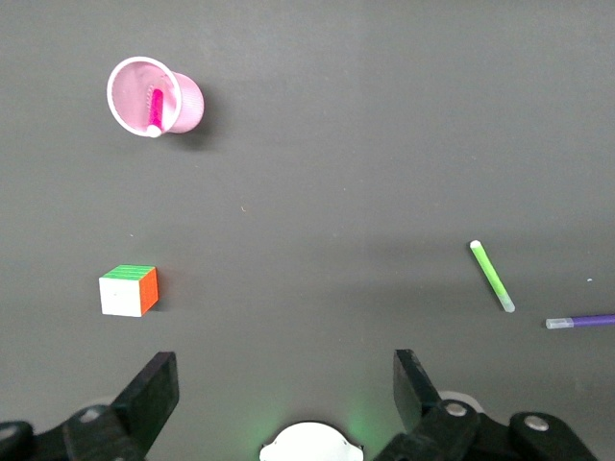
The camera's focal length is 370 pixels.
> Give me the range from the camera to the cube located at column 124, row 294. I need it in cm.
54.8 centimeters.
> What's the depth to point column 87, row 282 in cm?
61.0 centimeters.
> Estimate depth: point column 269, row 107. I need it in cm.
52.6 centimeters.
